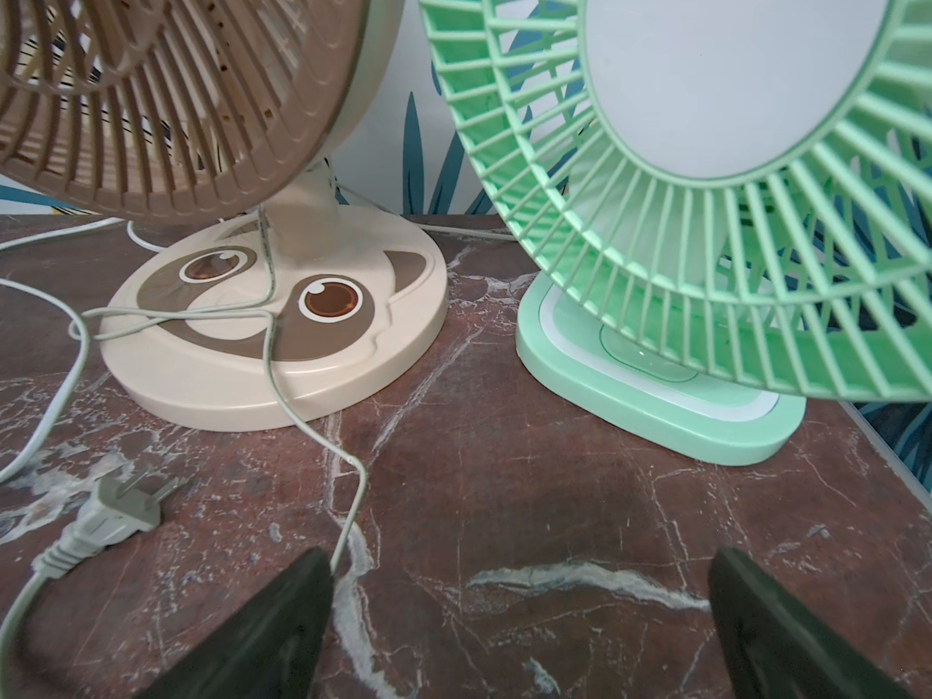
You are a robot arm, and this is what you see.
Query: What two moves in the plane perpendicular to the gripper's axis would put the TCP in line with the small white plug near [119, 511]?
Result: Move 17.4 centimeters left and 4.7 centimeters down.
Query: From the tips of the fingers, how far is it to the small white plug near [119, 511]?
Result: 18.9 centimeters from the fingertips.
